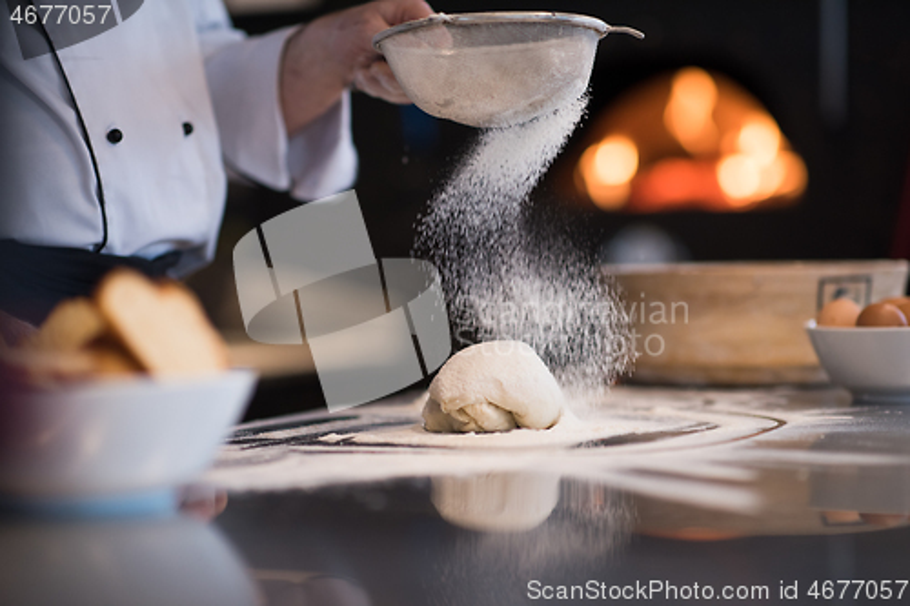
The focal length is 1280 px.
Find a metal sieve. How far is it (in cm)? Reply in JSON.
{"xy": [494, 62], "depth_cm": 111.0}
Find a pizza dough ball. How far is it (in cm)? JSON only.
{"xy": [494, 390], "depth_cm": 112.0}
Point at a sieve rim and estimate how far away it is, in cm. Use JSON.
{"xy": [494, 20], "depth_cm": 108.7}
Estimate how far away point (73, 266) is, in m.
1.214
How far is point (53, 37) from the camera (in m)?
1.232
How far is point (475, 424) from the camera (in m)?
1.123
